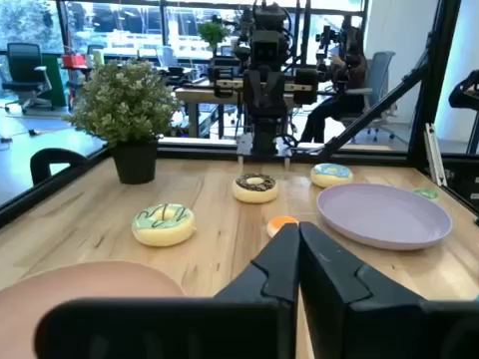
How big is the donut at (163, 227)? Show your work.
Real size ≈ 7.8 cm
Edges: (133, 224), (195, 224)
Size in the image = 195 − 133 = 62 px
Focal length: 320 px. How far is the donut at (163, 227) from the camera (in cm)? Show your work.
Distance = focal length × real size / size in the image = 320 × 7.8 / 62 = 40.3 cm
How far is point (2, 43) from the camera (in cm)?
383.2
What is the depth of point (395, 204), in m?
0.550
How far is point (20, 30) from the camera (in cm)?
379.6
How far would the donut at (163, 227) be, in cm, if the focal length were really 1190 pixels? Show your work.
Distance = focal length × real size / size in the image = 1190 × 7.8 / 62 = 149.7 cm
